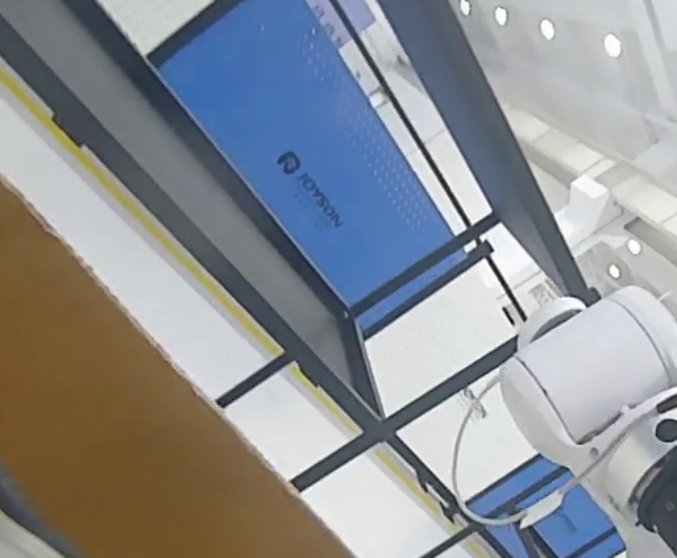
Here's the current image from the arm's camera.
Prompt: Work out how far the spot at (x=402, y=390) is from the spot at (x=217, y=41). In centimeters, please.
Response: About 175.2 centimeters, straight-line.

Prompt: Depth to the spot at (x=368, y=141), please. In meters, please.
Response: About 2.877 meters.

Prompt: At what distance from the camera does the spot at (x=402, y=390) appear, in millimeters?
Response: Roughly 3360 millimeters.

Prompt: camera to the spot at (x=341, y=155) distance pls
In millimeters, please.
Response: Roughly 2893 millimeters.

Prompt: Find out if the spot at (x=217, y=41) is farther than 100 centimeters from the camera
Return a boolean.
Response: True

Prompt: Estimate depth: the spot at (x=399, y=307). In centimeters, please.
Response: Somewhere near 321.2 centimeters.

